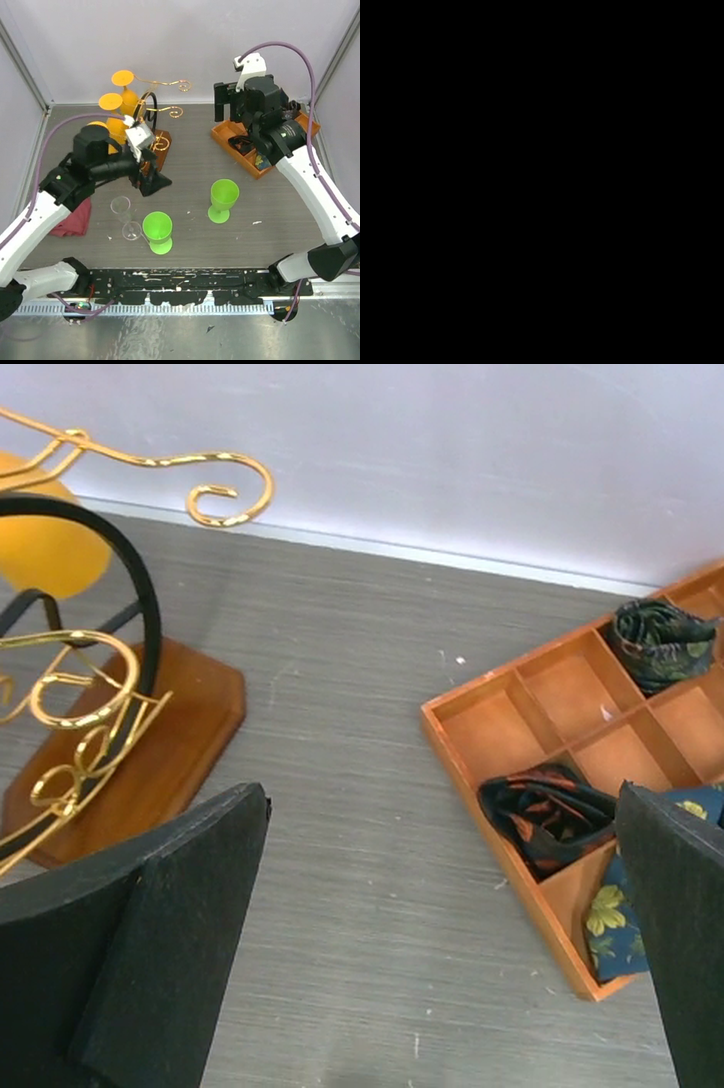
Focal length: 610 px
1. What is the projected distance from the fingertips to the tray @ 495,735 along the approach direction? Use inches.
10.3 inches
2. is the tray @ 495,735 left of the jaws
Reply YES or NO.
NO
